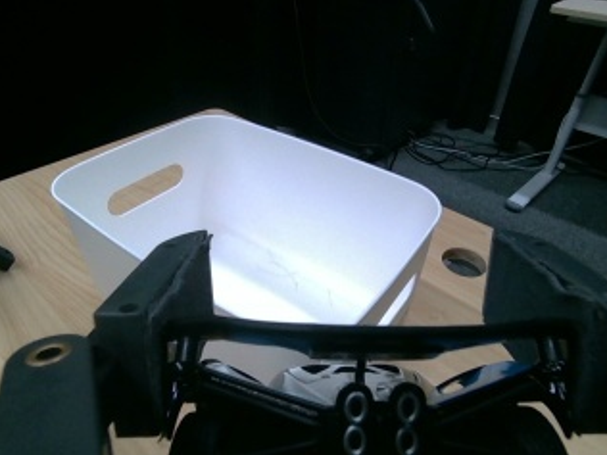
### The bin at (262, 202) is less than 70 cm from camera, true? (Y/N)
Y

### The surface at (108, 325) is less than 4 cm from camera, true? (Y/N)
N

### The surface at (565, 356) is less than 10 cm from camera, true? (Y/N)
Y

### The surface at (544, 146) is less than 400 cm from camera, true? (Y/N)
Y

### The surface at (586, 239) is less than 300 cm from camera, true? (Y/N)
Y

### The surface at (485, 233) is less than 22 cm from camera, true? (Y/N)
N

